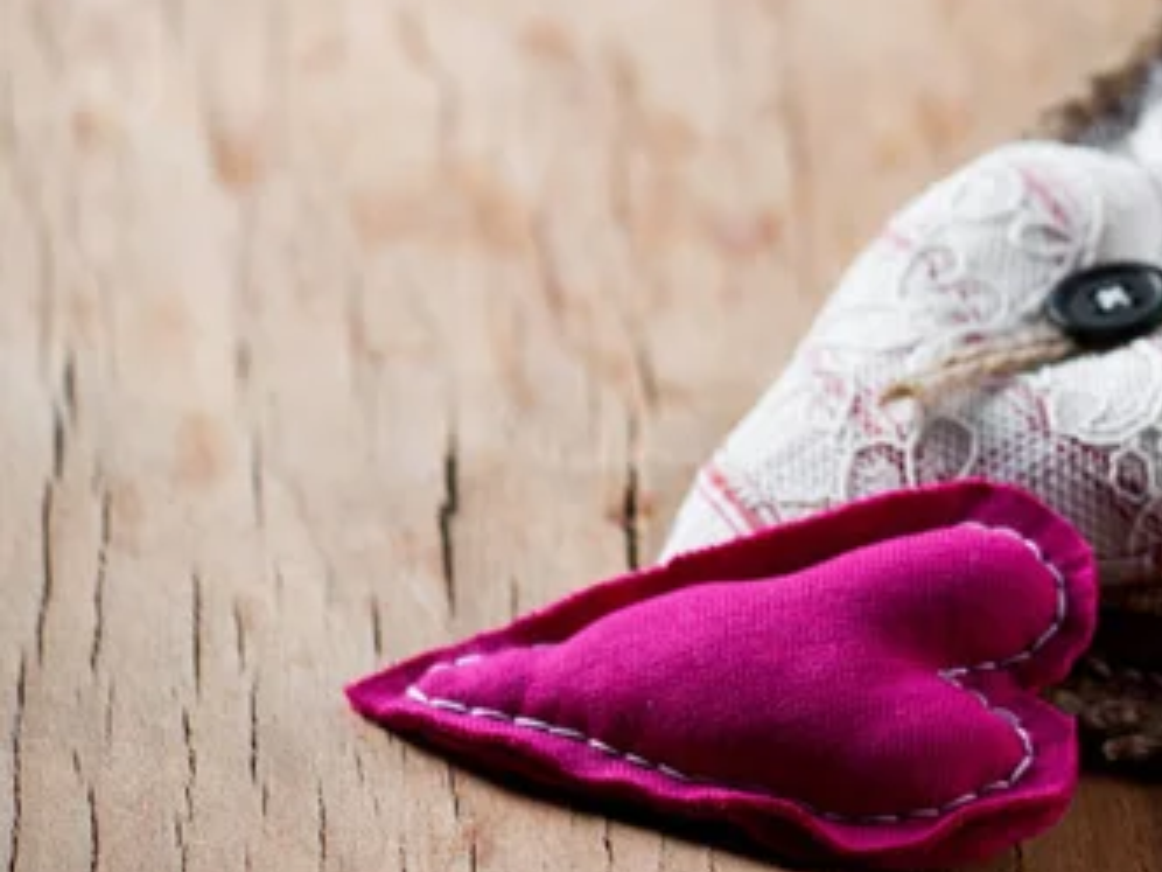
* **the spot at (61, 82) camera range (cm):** 49.4
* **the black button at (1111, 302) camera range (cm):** 41.1
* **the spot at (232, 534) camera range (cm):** 42.7
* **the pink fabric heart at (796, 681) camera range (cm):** 38.2
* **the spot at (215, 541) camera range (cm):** 42.6
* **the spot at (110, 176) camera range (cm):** 48.0
